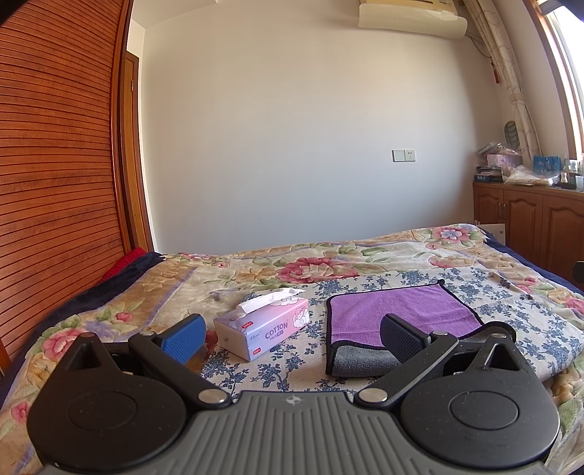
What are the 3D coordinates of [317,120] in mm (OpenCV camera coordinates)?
(155, -919, 1720)

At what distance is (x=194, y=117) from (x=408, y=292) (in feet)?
6.15

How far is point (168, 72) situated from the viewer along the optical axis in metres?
1.63

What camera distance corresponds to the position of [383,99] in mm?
1652

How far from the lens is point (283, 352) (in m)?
0.43

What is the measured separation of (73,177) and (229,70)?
1.51 m

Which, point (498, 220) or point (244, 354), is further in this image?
point (498, 220)

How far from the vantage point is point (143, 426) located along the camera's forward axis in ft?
0.14

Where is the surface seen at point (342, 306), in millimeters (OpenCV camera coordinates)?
(103, 115, 575)

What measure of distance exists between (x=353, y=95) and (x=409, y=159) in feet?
1.99

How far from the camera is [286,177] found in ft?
6.01

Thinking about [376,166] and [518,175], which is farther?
[376,166]

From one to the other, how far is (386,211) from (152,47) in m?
2.38

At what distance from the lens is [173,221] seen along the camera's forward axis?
194.4cm

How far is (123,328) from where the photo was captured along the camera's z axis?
53.8 cm

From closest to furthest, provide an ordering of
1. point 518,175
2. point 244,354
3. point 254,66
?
1. point 244,354
2. point 518,175
3. point 254,66

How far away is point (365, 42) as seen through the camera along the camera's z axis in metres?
1.53

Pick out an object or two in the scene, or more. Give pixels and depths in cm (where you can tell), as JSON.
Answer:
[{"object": "purple towel", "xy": [398, 311]}, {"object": "grey underside", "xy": [361, 360], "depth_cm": 33.9}, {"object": "pink tissue box", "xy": [263, 329], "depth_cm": 42.5}, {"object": "slatted wooden wardrobe", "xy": [55, 164]}, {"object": "bed", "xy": [314, 267], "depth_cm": 94.7}]
